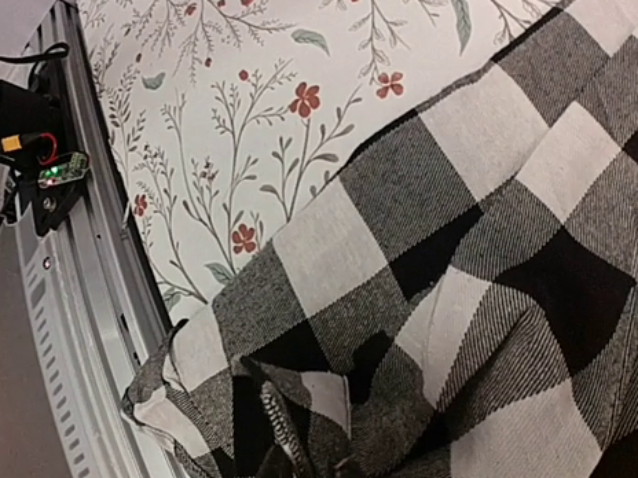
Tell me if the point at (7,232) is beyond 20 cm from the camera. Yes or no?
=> yes
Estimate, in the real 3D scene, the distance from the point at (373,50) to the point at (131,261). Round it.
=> 19 cm
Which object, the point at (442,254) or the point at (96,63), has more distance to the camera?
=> the point at (96,63)
